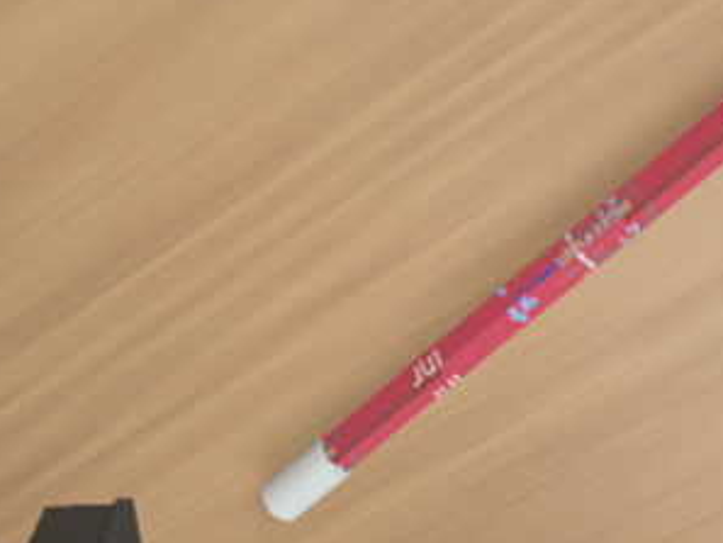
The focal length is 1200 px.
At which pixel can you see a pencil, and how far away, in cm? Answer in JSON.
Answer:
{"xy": [692, 157], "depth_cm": 14.5}

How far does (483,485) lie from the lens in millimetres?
184

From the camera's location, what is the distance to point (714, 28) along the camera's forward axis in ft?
0.468

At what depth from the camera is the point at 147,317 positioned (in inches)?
6.65

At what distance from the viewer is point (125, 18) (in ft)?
0.477

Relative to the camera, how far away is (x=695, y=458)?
0.589 feet

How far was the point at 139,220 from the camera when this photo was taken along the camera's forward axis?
0.527ft
